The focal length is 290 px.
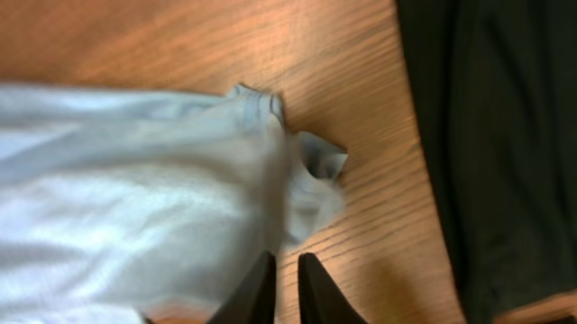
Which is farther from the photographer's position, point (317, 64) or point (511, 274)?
point (511, 274)

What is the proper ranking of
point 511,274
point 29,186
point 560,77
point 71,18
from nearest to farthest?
point 560,77, point 71,18, point 511,274, point 29,186

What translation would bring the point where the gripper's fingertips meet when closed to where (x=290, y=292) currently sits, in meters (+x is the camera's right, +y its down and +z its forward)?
(0.005, 0.091, 0.182)

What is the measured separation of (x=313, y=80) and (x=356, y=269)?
0.170 m

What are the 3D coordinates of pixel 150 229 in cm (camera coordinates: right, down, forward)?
(-12.6, 6.4, 27.2)

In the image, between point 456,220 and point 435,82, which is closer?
point 435,82

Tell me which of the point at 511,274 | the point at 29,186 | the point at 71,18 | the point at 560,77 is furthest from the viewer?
the point at 29,186

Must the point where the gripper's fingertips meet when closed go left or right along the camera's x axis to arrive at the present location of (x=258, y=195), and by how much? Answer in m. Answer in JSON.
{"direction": "left", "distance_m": 0.023}

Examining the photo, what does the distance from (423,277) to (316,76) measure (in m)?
0.200

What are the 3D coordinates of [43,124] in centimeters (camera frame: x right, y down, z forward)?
(-20.7, -3.1, 24.8)

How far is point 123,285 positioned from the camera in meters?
0.289

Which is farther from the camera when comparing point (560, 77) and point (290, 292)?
point (290, 292)

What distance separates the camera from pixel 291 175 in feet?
0.781

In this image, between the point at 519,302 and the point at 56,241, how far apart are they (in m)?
0.436

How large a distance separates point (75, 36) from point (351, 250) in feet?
0.941

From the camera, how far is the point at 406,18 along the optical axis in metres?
0.204

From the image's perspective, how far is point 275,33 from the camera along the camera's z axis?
216mm

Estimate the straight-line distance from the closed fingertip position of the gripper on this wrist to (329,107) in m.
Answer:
0.157

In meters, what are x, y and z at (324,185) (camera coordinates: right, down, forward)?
(0.031, 0.021, 0.240)

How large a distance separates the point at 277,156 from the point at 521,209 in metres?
0.200

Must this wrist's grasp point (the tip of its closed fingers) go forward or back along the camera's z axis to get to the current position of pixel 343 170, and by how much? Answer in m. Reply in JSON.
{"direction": "forward", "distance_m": 0.145}

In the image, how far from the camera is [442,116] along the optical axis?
217 mm

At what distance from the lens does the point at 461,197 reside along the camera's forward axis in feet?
0.763

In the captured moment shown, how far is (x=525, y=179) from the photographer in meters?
0.223

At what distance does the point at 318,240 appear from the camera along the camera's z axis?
259 millimetres

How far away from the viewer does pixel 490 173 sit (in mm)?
225
